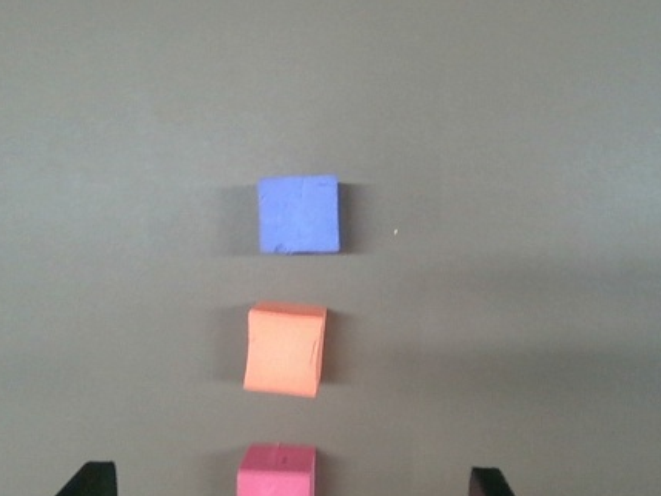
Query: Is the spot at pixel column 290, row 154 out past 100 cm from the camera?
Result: nope
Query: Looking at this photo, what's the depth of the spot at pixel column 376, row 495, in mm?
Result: around 531 mm
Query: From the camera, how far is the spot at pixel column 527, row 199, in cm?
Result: around 51.6 cm
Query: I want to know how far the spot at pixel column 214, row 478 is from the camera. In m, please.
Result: around 0.536 m
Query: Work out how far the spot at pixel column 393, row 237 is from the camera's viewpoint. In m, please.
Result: around 0.522 m
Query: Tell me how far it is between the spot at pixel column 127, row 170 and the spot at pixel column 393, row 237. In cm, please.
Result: around 24.1 cm
